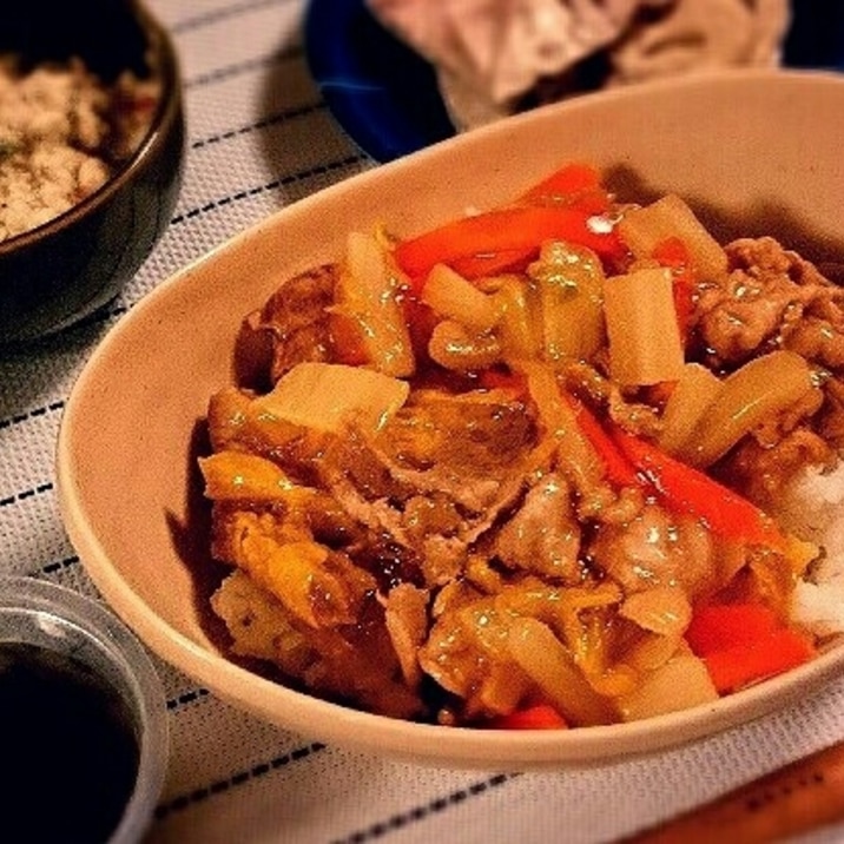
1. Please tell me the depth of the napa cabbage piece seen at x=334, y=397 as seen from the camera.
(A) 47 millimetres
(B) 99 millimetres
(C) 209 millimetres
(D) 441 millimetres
(D)
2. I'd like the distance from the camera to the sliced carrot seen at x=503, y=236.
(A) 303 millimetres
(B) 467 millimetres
(B)
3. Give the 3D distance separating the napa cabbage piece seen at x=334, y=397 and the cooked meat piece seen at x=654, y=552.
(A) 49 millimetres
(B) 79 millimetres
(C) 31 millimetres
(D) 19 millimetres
(B)
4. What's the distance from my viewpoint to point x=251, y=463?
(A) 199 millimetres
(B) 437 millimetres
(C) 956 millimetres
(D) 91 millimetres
(B)
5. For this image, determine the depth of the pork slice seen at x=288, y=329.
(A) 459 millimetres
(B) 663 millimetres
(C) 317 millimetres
(A)
